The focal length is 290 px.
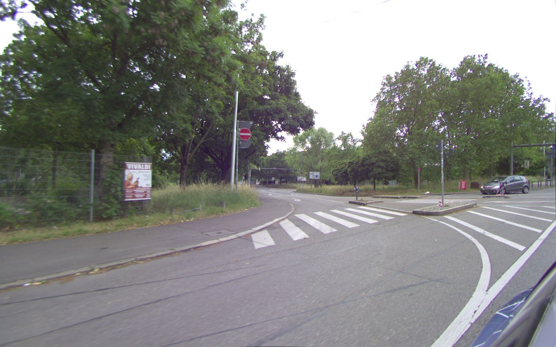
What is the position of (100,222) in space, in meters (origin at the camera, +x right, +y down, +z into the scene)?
(-5.16, 1.50, 8.54)

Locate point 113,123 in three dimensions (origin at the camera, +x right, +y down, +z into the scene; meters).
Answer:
(-5.38, -1.52, 9.62)

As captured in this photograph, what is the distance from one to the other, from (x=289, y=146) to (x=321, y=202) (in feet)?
162

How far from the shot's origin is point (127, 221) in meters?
8.41

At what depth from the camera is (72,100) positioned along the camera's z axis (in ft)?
24.9

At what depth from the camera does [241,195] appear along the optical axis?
15924 millimetres

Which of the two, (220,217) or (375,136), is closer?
(220,217)

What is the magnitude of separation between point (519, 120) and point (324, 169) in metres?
39.7

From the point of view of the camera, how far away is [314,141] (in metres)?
63.4

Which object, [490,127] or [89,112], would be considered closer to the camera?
[89,112]

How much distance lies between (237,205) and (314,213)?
332cm

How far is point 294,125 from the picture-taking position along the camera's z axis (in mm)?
21087

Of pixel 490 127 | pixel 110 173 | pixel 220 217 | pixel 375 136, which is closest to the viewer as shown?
pixel 110 173

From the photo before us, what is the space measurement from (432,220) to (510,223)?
80.7 inches

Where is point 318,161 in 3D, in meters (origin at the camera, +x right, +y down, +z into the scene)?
(10.74, -2.07, 68.85)

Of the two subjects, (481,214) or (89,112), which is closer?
(89,112)

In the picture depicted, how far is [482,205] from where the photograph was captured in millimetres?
13751

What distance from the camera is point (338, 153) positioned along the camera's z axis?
54741mm

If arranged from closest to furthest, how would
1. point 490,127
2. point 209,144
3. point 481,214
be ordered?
point 481,214 < point 209,144 < point 490,127

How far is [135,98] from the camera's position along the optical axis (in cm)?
903

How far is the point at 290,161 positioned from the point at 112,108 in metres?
60.1

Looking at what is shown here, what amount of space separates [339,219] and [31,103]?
51.4 ft

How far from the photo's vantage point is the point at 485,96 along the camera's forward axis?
31.0 m
